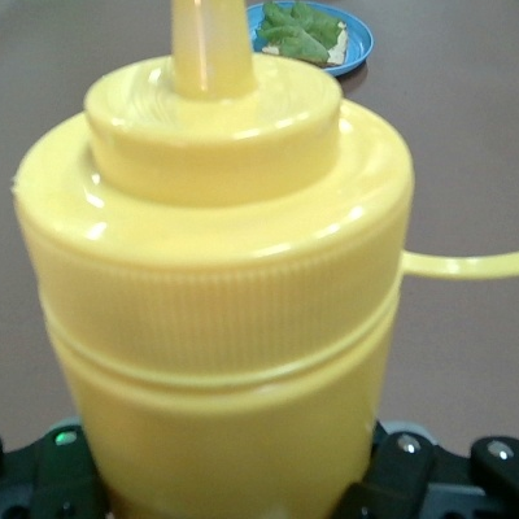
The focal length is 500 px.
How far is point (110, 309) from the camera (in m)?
0.065
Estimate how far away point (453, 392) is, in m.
0.361
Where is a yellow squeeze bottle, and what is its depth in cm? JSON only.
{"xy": [214, 217], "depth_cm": 6.5}
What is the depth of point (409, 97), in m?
0.630
